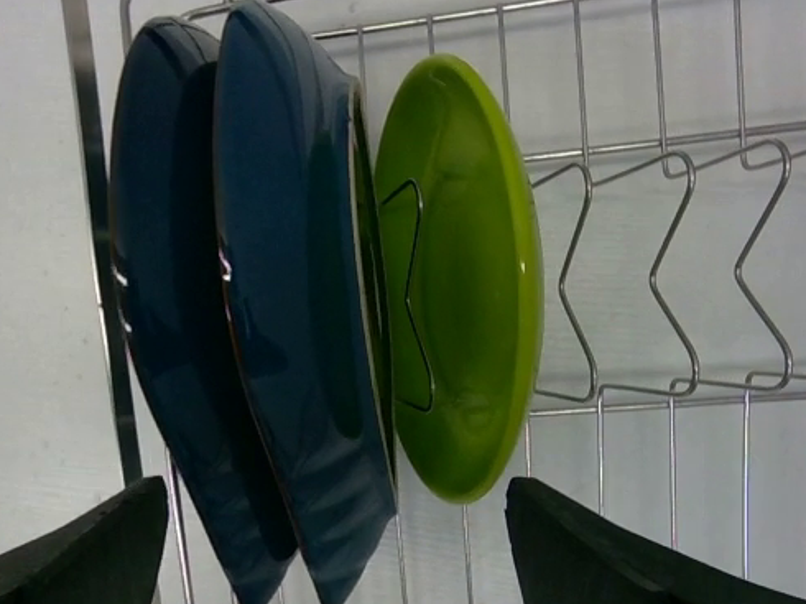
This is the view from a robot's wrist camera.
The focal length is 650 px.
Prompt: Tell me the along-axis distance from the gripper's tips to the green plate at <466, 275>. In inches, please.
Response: Looks like 3.4 inches.

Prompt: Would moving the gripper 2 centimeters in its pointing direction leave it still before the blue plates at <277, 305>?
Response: Yep.

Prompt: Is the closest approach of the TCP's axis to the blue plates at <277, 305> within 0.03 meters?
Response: Yep.

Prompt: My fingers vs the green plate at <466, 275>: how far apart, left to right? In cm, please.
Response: I'd say 4.3 centimeters to the right.

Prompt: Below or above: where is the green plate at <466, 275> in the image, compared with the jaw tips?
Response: In the image, the green plate at <466, 275> is above the jaw tips.

